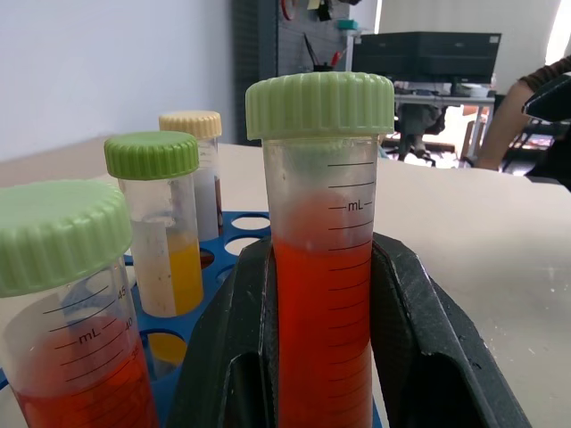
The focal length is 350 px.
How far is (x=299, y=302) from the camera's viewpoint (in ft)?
0.265

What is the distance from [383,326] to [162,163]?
92mm

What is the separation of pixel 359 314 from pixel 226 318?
1.29 inches

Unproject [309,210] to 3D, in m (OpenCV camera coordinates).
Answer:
(0.005, -0.001, 0.076)

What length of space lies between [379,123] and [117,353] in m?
0.080

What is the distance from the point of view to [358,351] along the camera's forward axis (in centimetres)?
8.4

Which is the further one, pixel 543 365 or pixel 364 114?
pixel 543 365

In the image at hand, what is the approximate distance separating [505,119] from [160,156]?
105.2 cm

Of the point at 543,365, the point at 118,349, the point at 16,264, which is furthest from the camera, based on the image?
the point at 543,365

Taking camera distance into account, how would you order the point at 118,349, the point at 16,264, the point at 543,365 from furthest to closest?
1. the point at 543,365
2. the point at 118,349
3. the point at 16,264

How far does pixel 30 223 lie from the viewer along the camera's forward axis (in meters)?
0.064

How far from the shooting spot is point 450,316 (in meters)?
0.063

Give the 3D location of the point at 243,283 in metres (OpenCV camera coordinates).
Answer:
(-0.009, 0.014, 0.072)

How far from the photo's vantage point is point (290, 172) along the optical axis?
7.7 cm

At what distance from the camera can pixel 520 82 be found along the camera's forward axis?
92.0cm

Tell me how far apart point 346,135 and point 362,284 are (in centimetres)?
3.4

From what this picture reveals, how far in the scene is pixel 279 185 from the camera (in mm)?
80

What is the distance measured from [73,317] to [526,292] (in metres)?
0.276

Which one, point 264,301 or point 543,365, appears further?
point 543,365

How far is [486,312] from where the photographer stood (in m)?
0.226

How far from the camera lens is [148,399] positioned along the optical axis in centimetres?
9.9

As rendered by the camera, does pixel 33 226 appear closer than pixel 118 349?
Yes

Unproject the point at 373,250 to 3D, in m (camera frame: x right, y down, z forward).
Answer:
(0.020, 0.008, 0.083)
